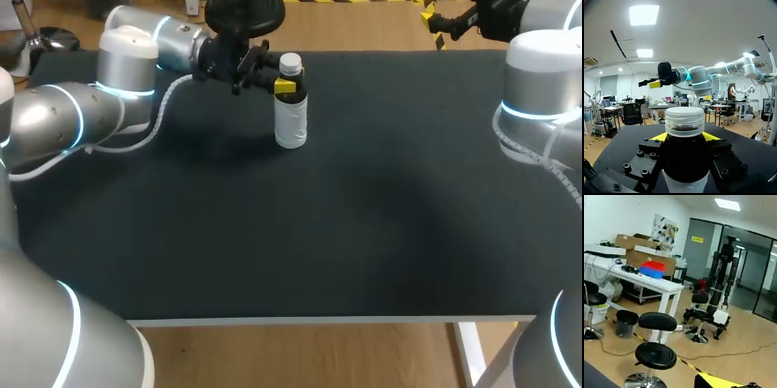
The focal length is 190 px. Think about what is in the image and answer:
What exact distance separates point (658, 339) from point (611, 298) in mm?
1253

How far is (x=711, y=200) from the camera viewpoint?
416.7 centimetres

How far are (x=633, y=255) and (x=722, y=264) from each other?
4.673 feet

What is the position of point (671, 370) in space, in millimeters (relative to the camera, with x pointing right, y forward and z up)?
(-63, 1755, -771)

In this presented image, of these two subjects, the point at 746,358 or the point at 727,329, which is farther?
the point at 727,329

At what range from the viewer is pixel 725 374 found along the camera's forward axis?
76.23 inches

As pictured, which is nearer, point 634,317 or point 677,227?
point 634,317

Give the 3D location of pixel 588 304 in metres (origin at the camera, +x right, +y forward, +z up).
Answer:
(-0.899, 1.691, -0.113)

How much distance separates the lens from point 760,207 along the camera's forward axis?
11.679 feet

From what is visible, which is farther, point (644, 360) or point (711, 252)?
point (711, 252)

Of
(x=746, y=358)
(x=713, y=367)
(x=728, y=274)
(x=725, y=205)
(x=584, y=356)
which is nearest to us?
(x=584, y=356)

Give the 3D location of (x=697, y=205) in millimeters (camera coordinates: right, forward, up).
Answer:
(580, 4812, 2334)

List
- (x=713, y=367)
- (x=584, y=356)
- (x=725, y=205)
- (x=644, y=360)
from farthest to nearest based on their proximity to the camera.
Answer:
(x=725, y=205) → (x=713, y=367) → (x=584, y=356) → (x=644, y=360)

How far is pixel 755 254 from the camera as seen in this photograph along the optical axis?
485.1 cm

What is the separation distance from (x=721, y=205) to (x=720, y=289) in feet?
7.630

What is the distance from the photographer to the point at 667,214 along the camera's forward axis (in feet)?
14.259

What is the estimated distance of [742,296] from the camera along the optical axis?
16.690ft

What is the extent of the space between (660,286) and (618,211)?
196.6cm

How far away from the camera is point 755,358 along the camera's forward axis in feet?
8.212

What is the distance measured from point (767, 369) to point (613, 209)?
340.0 centimetres

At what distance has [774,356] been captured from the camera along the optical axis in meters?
2.731

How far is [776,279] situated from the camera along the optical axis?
4.652 meters

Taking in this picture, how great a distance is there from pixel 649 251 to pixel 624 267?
106.8 cm
